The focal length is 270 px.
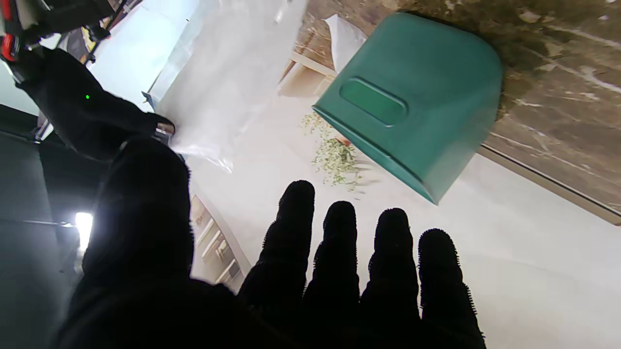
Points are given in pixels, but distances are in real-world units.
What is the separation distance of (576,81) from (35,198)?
10.840 feet

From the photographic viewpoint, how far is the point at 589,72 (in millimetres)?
206

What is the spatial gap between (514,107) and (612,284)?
34.0 cm

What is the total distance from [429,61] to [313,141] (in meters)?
0.583

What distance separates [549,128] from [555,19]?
173 millimetres

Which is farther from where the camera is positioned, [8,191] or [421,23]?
[8,191]

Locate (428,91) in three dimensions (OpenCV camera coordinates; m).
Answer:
(0.109, -0.083, 0.253)

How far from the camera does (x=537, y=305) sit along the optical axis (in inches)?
17.38

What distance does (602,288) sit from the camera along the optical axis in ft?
1.322

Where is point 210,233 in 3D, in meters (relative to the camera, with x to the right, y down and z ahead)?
(-0.395, 0.209, 1.005)

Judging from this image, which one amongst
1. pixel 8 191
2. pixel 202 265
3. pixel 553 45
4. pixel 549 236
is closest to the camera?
pixel 553 45

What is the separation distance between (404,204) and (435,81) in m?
0.413

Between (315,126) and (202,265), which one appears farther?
(202,265)

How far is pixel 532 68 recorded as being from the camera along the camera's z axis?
0.802ft

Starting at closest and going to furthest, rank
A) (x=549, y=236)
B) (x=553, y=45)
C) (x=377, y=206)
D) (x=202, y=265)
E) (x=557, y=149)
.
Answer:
1. (x=553, y=45)
2. (x=557, y=149)
3. (x=549, y=236)
4. (x=377, y=206)
5. (x=202, y=265)

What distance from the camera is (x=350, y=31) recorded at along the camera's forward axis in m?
0.421

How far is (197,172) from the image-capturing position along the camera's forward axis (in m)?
1.177

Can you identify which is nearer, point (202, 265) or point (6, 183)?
point (202, 265)

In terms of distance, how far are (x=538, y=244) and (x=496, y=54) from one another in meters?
0.386

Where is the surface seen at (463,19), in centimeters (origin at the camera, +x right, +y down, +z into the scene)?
(14.1, -15.1, 24.8)

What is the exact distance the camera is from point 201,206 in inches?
42.81

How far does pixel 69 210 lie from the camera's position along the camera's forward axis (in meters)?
2.298

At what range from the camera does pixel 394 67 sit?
0.885 feet
